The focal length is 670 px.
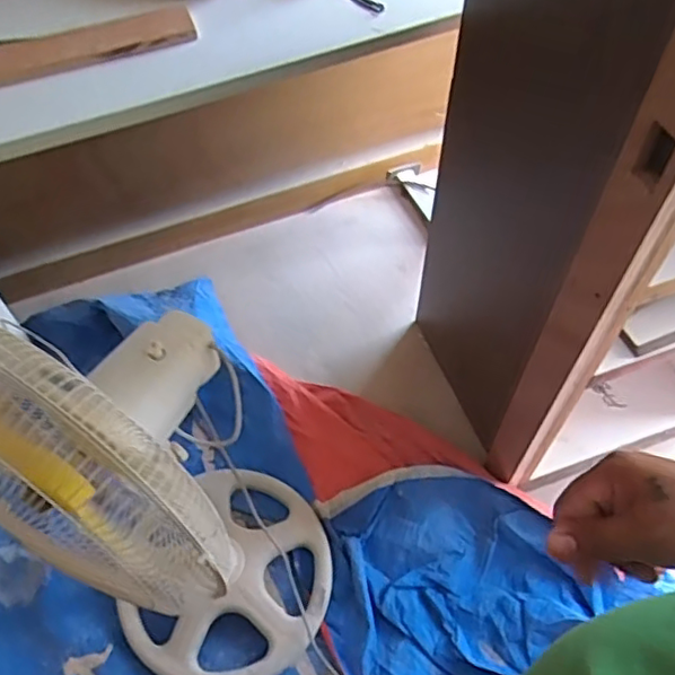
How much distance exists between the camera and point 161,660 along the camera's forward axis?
123.0 cm

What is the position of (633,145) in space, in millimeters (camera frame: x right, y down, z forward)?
(320, -208, 739)

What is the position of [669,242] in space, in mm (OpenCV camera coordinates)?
(369, -106, 762)

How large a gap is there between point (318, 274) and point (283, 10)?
0.743 m

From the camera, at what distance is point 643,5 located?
0.895m

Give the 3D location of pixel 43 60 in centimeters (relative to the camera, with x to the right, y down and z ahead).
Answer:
(-45.2, -42.6, 102.0)

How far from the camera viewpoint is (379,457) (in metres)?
1.447

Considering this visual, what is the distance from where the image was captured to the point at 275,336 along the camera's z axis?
1707 millimetres

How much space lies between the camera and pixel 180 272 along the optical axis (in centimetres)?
176.7

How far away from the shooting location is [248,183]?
1.764 metres

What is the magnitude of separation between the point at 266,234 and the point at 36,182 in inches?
22.79

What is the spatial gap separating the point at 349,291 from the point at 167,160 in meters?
0.560

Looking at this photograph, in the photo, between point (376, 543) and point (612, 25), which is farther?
point (376, 543)

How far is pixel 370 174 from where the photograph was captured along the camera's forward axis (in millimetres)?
1882

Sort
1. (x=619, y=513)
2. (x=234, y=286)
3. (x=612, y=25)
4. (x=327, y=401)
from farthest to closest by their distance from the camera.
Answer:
(x=234, y=286) > (x=327, y=401) > (x=612, y=25) > (x=619, y=513)

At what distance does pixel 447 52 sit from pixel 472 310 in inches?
22.44

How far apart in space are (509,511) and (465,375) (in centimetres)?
45.8

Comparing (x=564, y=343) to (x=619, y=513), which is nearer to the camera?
(x=619, y=513)

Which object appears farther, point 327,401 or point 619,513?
point 327,401

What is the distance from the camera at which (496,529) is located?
1312 millimetres

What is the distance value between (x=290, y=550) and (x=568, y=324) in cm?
71.9

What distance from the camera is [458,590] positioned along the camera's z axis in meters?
1.288

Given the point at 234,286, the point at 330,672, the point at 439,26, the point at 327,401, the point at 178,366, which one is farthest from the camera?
the point at 234,286
